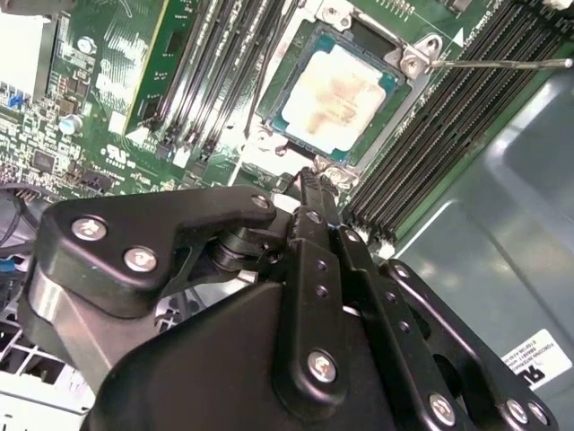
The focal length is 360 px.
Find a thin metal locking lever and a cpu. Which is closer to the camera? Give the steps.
Thin metal locking lever: pixel (503, 64), depth ≈ 12.9 cm
Cpu: pixel (344, 90), depth ≈ 17.8 cm
Compare the depths: 12.9 < 17.8
Closer to the camera: thin metal locking lever
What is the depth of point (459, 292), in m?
0.178
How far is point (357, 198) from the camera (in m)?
0.216
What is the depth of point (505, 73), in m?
0.175
